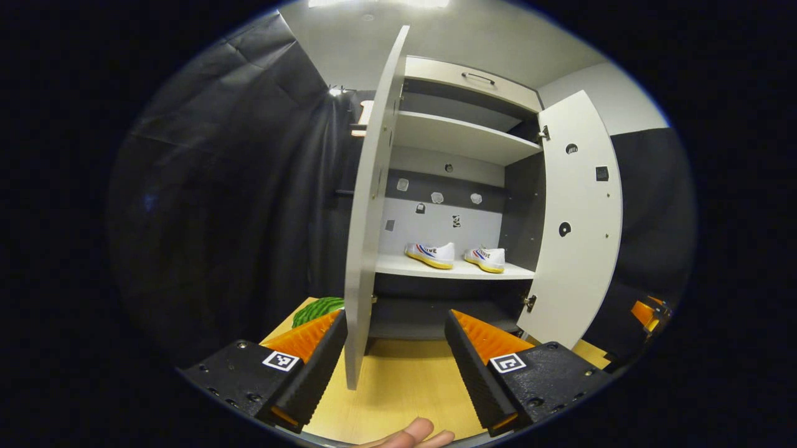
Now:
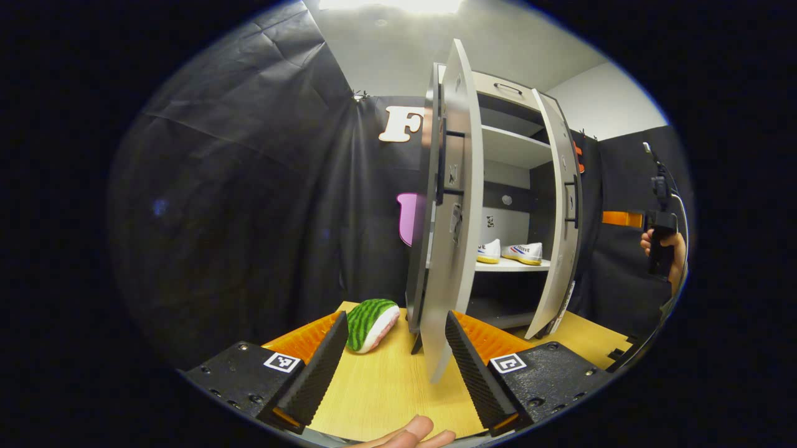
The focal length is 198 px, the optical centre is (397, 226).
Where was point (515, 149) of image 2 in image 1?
[485, 143]
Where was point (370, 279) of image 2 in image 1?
[337, 275]
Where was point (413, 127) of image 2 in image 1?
hidden
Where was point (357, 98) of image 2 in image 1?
[333, 93]
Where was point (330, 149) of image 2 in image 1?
[298, 145]
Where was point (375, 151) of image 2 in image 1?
[347, 146]
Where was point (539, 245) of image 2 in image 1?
[501, 251]
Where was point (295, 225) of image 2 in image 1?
[257, 222]
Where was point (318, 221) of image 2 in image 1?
[284, 217]
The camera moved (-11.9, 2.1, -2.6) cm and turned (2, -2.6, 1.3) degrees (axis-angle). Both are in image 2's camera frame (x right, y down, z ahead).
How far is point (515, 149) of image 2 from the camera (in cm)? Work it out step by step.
Same point in image 1: (485, 143)
Lens distortion: too large to triangulate
Estimated depth ≈ 55.4 cm
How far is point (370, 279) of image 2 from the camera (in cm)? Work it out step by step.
Same point in image 1: (337, 275)
Lens distortion: too large to triangulate
Estimated depth ≈ 100.0 cm
